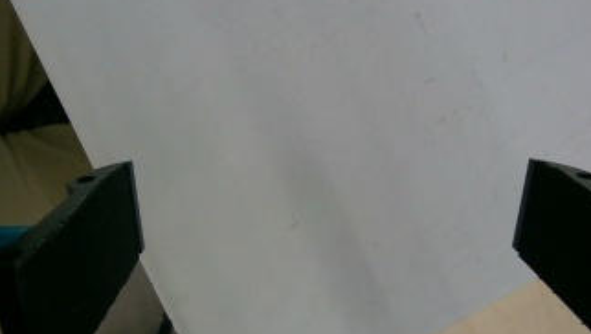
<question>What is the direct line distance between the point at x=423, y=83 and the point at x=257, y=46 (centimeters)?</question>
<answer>11.2</answer>
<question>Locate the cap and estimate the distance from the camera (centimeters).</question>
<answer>no cap visible</answer>
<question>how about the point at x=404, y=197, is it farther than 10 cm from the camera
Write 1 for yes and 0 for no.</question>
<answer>1</answer>
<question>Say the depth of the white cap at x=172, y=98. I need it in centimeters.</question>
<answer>no white cap in view</answer>
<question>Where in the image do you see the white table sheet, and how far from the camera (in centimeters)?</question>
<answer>x=309, y=68, 26.3 cm</answer>
